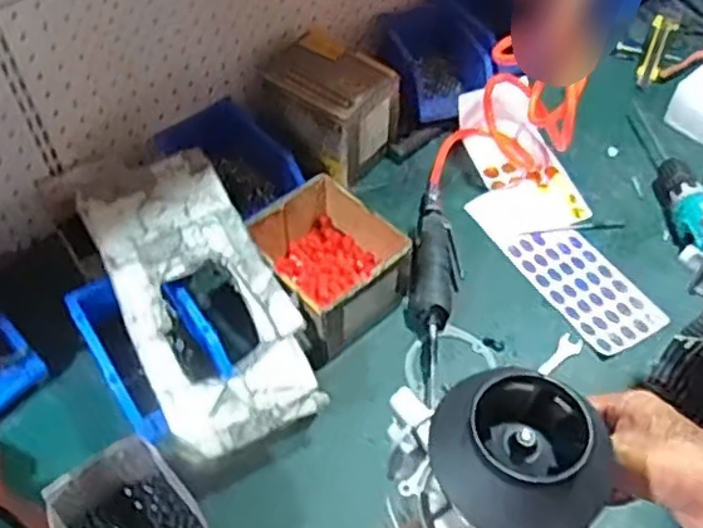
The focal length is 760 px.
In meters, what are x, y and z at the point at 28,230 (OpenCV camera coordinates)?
(-0.394, -0.041, 0.914)

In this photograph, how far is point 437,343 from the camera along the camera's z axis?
0.85 m

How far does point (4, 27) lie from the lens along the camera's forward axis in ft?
2.44

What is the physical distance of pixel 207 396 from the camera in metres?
0.74

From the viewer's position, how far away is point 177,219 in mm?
794

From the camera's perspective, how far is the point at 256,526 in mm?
739

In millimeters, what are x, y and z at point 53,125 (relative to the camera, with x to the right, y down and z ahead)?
(-338, -157, 851)

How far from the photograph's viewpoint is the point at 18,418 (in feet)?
2.66

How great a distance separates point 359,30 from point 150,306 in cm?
55.1

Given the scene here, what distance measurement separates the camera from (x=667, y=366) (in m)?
0.76

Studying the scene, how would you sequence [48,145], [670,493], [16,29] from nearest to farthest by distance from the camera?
[670,493] < [16,29] < [48,145]

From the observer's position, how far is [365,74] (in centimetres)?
93.8

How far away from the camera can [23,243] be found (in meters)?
0.92

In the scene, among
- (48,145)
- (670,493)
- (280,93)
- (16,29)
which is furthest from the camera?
(280,93)

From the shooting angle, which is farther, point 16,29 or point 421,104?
point 421,104

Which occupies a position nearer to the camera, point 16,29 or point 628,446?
point 628,446

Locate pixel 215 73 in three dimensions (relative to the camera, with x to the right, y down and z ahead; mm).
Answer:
(-173, -242, 961)

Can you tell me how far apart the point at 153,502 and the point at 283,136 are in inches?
19.50

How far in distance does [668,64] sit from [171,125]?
2.507ft

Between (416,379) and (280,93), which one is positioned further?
(280,93)

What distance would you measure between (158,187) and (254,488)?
32.6cm

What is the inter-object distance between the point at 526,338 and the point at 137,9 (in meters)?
0.57

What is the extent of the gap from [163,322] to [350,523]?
27.6cm
